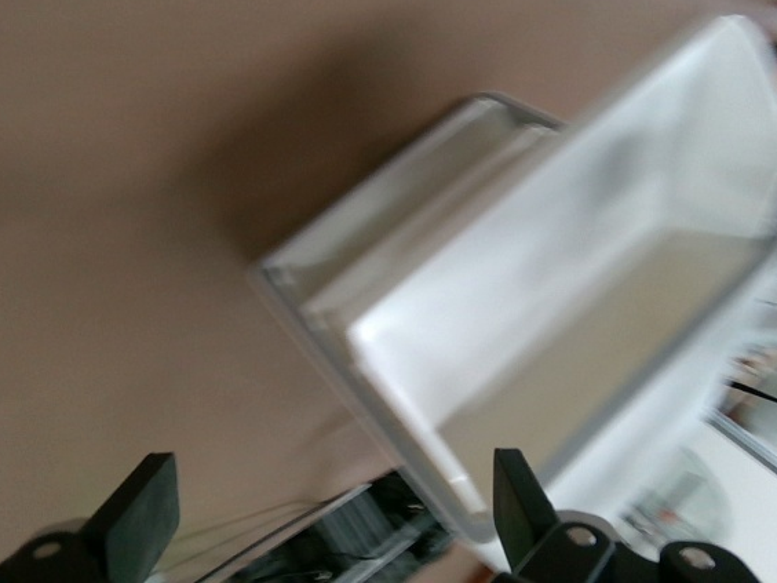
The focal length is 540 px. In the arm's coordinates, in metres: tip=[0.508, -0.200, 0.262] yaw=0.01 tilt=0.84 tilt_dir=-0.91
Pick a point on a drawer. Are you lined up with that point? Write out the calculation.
Drawer: pixel (518, 306)
Where the gripper would land if lowered vertically: (115, 126)
Gap right in the image ≈ 0.167 m
Gap up in the image ≈ -0.089 m
Image right, in the arm's axes = (cos(yaw), sin(yaw)) = (cos(0.01), sin(0.01)) = (1.000, 0.010)
Image up, in the arm's axes = (-sin(yaw), cos(yaw)) = (-0.010, 1.000)
Move = gap right × image right + gap up × image up = 0.167 × (1.000, 0.010) + (-0.089) × (-0.010, 1.000) = (0.168, -0.087) m
Target = tip + move = (0.508, -0.200) + (0.168, -0.087) = (0.676, -0.287) m
Length of the move = √(0.168² + (-0.087)²) = 0.189 m
Lined up (within 0.02 m)? 0.189 ≥ 0.02, so no
